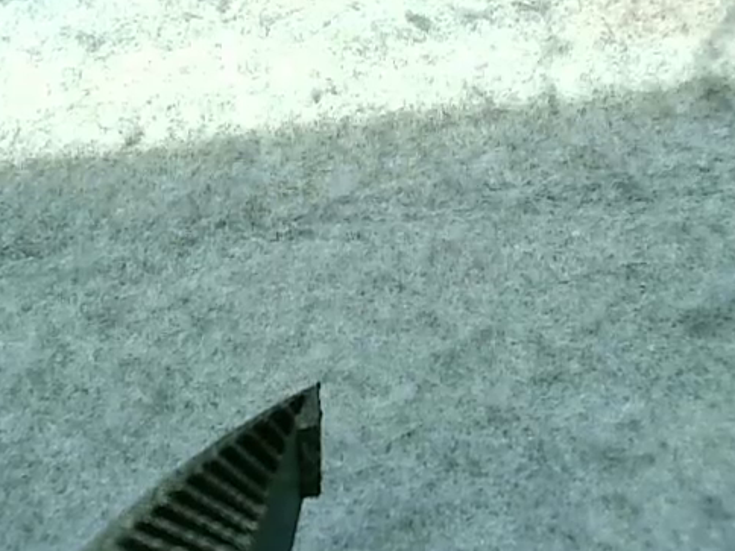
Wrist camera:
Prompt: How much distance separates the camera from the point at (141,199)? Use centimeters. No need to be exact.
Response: The estimated depth of the point at (141,199) from the camera is 21 centimeters.

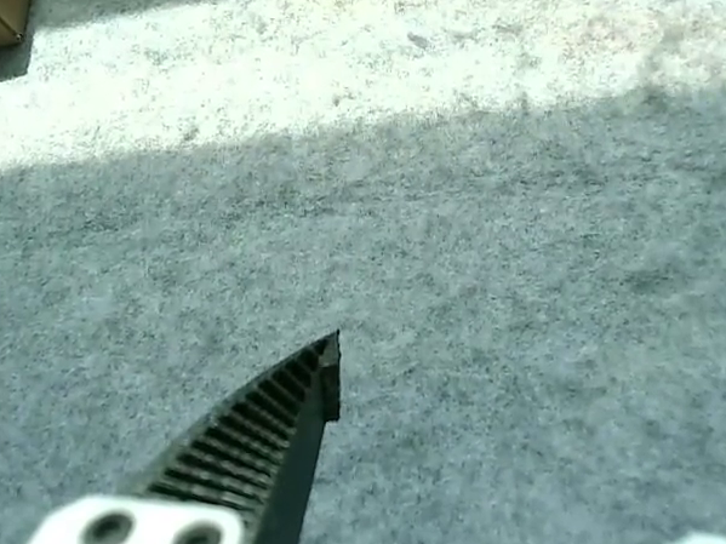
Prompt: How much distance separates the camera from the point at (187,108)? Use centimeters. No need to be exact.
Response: The estimated depth of the point at (187,108) from the camera is 22 centimeters.

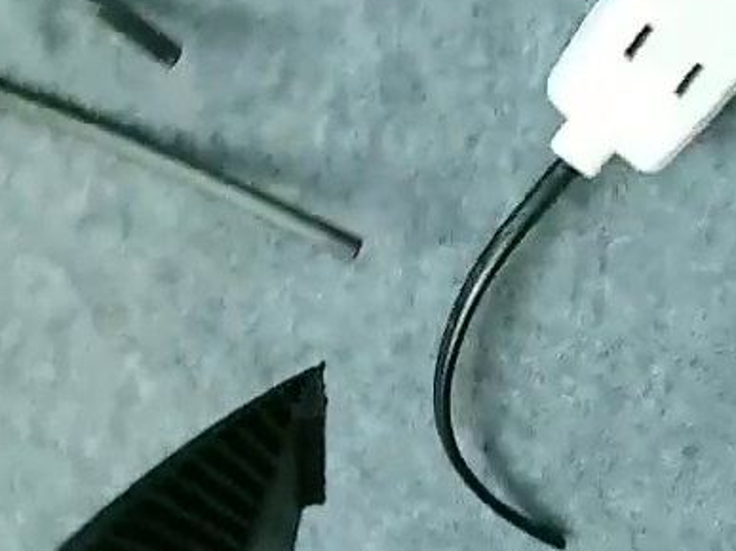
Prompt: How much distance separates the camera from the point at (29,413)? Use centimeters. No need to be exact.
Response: The estimated depth of the point at (29,413) from the camera is 22 centimeters.

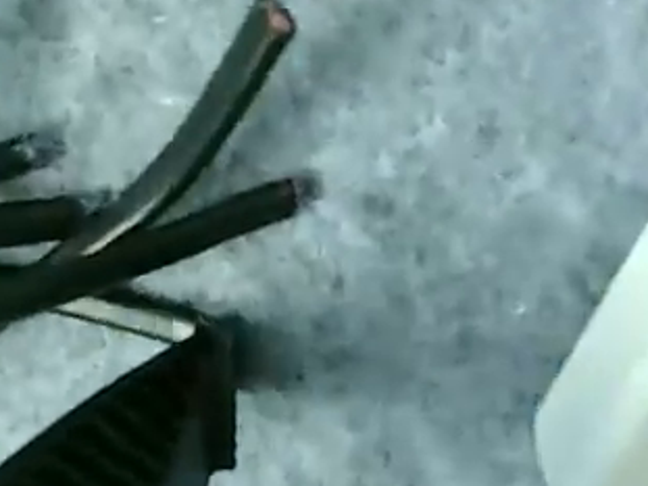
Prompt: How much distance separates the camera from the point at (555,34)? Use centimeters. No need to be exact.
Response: The estimated depth of the point at (555,34) from the camera is 10 centimeters.

